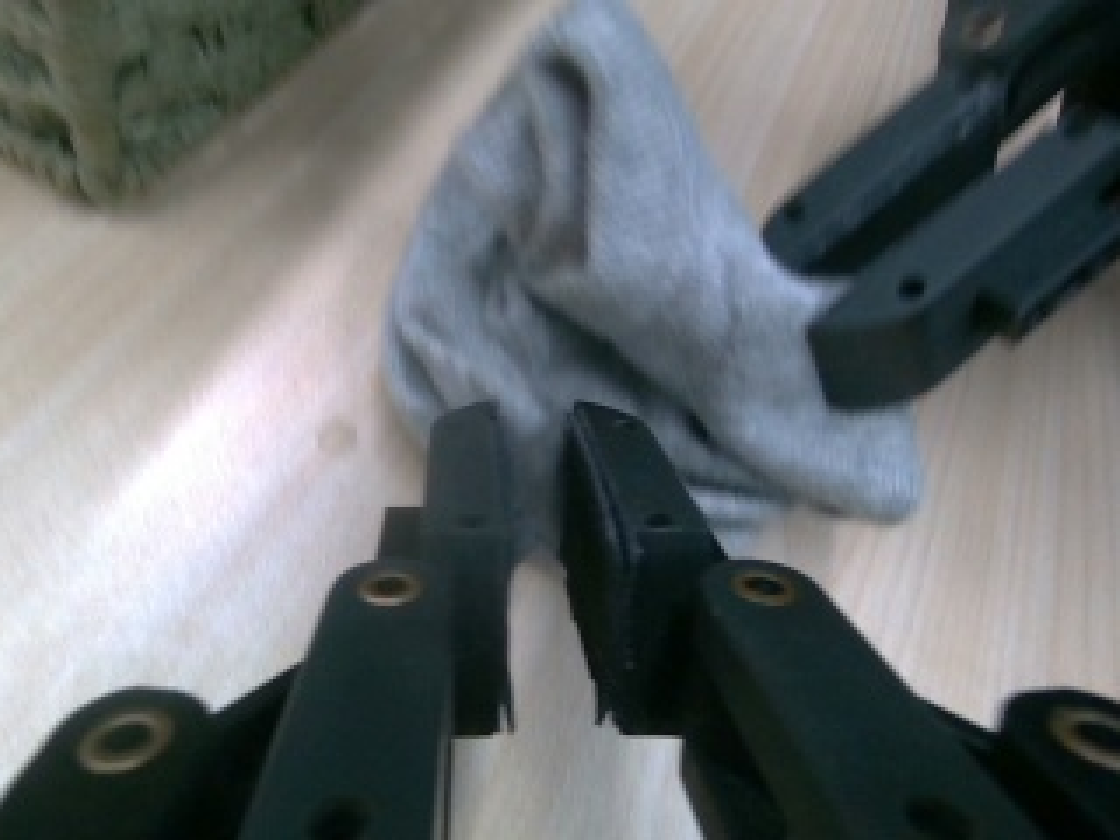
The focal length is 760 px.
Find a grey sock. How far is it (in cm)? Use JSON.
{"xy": [593, 288], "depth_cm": 8.9}
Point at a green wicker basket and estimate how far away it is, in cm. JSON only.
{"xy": [89, 82], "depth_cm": 10.1}
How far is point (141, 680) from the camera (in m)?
0.094
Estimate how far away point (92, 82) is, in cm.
10.2
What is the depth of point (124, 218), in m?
0.124
